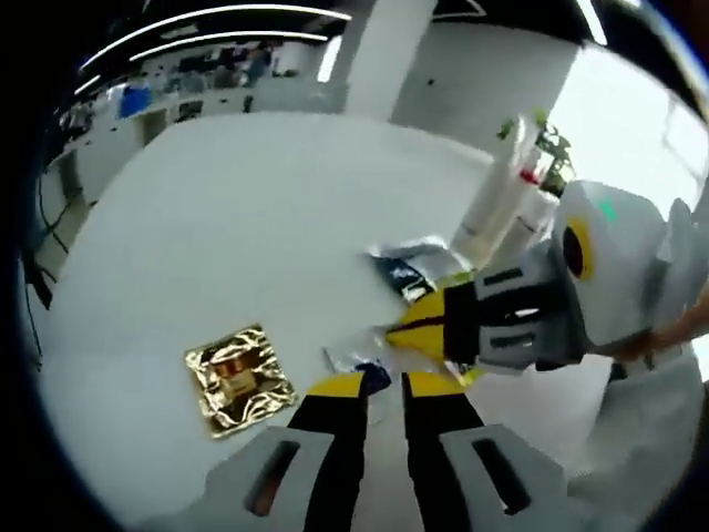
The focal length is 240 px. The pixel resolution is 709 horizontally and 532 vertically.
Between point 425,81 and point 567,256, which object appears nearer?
point 567,256

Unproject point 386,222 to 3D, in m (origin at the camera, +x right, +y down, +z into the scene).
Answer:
(0.009, -0.062, 0.288)

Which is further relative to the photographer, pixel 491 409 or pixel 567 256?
pixel 491 409

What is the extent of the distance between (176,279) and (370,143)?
0.562 m

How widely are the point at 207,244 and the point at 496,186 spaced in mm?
305

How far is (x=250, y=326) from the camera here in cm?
14.8

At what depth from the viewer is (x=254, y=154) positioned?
1.146 ft

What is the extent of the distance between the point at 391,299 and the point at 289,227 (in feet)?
0.427

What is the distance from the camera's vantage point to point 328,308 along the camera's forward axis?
0.584ft

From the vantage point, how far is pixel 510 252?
0.238 m

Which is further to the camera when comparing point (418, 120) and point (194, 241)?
point (418, 120)

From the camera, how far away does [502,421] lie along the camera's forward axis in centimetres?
14.0

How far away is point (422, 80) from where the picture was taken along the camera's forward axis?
7.548ft

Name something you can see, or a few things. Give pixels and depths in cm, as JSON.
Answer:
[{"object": "gold foil sachet", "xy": [237, 376], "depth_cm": 12.0}]

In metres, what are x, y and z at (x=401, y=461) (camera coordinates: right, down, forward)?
(0.014, 0.116, 0.110)

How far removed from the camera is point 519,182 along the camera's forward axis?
0.228m

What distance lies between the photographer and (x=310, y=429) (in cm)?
6.3

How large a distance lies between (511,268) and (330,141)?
1.695 feet
